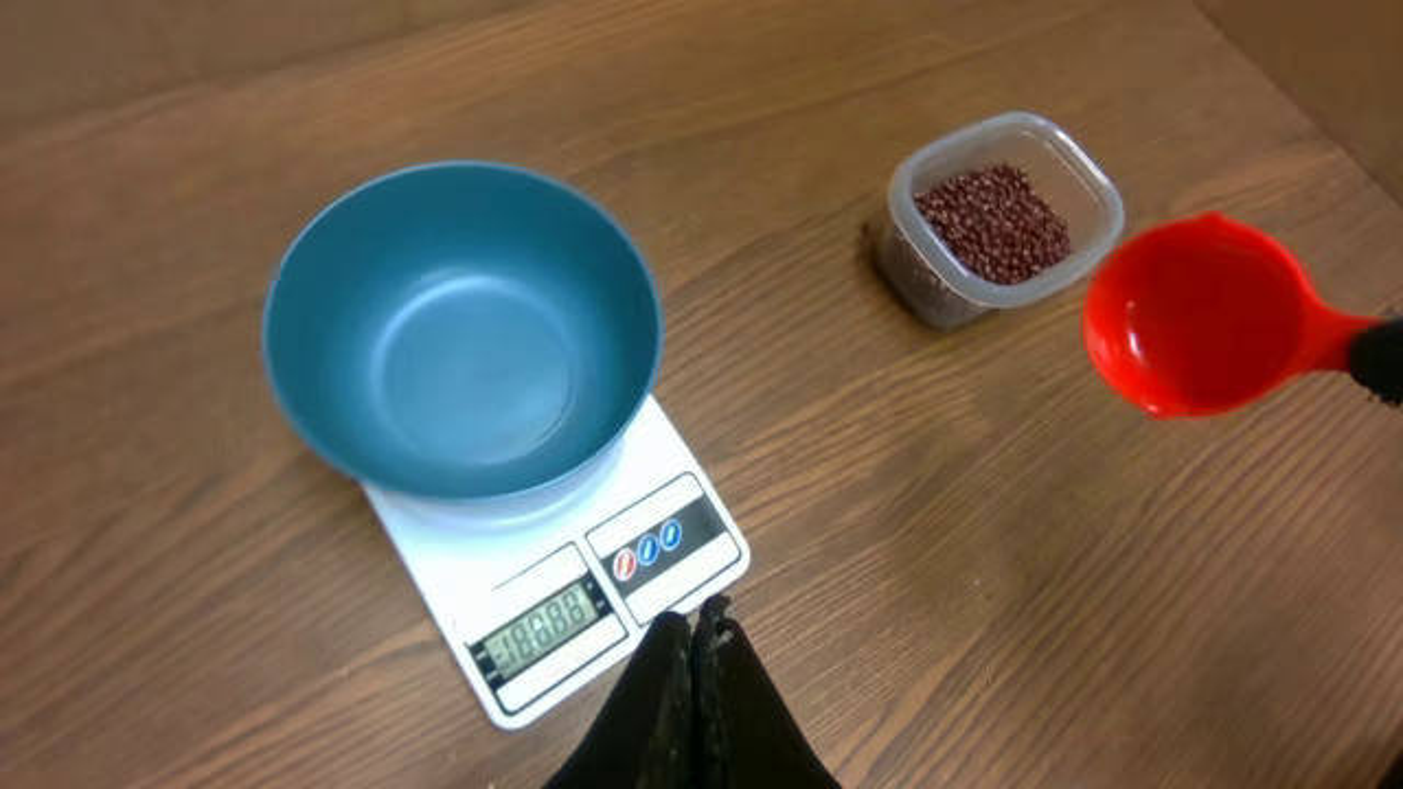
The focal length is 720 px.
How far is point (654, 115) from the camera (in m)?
0.512
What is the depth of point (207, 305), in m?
0.390
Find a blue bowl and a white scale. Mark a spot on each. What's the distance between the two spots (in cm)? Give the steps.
Blue bowl: at (465, 310), depth: about 37.3 cm
White scale: at (549, 570), depth: about 35.2 cm
Difference across the image: about 14.0 cm
Depth difference = 37.3 - 35.2 = 2.1 cm
Distance = sqrt(difference across the image^2 + depth difference^2) = sqrt(14.0^2 + 2.1^2) = 14.2 cm
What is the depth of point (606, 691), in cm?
35.6
